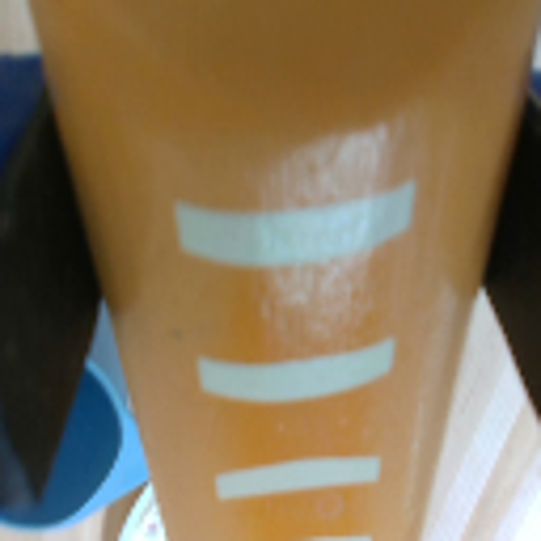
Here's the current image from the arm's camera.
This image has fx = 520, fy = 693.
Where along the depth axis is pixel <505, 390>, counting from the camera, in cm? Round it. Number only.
43
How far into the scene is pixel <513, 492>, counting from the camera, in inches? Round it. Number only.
19
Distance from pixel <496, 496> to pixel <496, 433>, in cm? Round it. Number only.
7
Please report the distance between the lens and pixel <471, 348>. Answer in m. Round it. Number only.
0.40
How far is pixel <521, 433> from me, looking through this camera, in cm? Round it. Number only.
46
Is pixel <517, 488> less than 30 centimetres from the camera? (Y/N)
N
